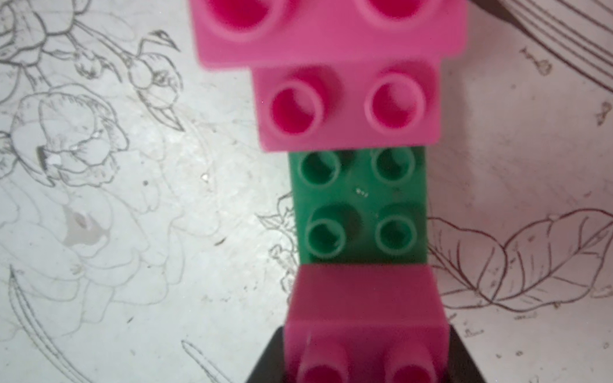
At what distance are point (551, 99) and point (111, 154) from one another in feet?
0.400

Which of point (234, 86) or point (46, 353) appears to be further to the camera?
point (46, 353)

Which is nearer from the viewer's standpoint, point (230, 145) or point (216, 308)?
point (230, 145)

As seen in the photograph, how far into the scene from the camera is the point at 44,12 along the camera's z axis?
107mm

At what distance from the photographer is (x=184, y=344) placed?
142 millimetres

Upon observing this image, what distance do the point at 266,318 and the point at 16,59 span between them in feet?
0.318

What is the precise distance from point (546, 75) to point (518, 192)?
1.22 inches

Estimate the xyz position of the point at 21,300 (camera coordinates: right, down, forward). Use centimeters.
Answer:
(-8.7, 3.0, 14.4)

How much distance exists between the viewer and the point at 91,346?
14.7 cm

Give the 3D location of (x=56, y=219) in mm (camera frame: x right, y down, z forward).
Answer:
(-72, 6, 130)

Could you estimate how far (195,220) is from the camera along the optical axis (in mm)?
124

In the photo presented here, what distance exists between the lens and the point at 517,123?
0.320 ft

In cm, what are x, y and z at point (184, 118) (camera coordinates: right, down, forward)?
(-3.2, -1.9, 11.2)

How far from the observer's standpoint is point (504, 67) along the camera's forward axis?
0.304 ft

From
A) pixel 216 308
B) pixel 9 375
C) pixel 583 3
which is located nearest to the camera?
pixel 583 3

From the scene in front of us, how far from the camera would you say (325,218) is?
0.298 feet

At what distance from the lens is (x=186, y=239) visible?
0.415ft

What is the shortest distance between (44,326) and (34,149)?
0.056 metres

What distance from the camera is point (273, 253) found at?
124mm

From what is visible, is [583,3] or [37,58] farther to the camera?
[37,58]

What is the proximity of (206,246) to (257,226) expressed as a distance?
17mm

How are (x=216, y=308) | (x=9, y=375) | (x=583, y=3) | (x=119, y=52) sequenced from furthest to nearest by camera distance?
(x=9, y=375) > (x=216, y=308) > (x=119, y=52) > (x=583, y=3)

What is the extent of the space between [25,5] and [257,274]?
0.091 meters
